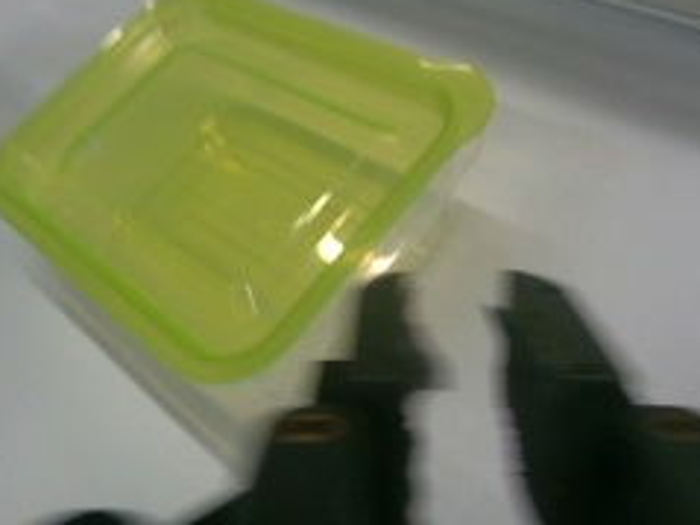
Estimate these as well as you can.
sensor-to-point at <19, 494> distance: 0.217 m
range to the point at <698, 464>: 0.062 m
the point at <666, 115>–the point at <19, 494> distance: 0.249 m
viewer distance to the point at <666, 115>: 0.205 m
